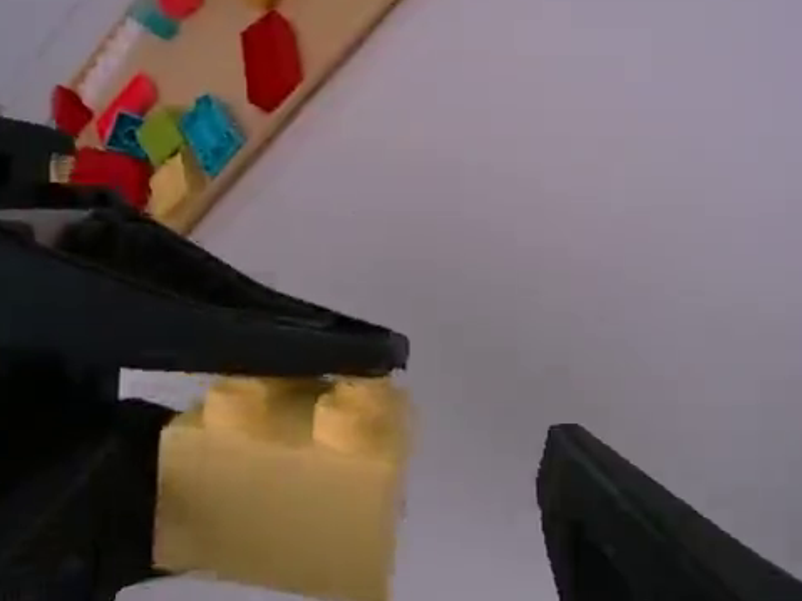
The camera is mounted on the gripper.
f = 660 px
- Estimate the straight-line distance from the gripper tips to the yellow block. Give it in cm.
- 1.1 cm.
